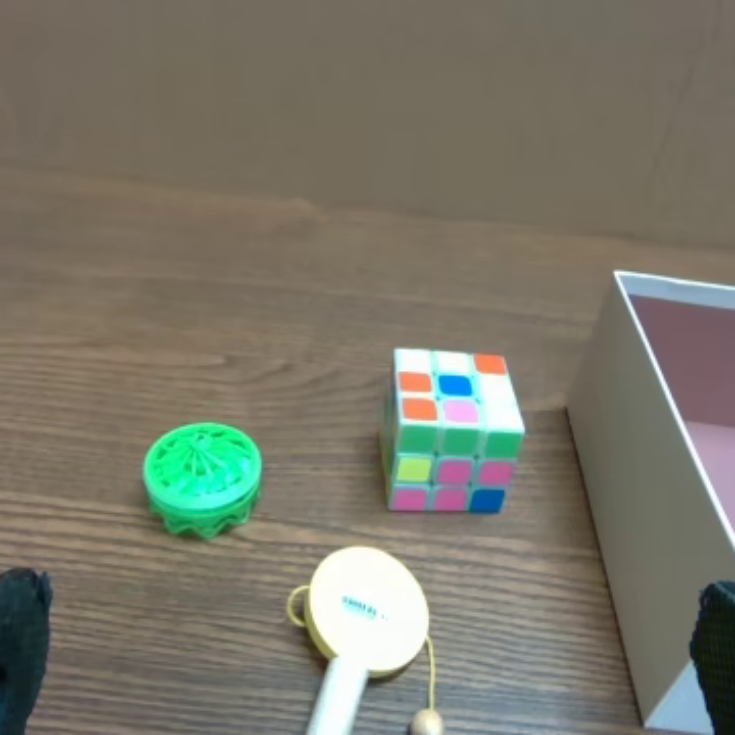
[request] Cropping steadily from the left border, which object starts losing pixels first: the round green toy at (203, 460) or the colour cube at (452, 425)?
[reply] the round green toy
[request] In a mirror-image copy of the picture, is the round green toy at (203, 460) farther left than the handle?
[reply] no
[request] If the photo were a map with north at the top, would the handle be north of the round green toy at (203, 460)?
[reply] no
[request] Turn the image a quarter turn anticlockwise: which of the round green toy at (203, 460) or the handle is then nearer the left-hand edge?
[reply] the round green toy
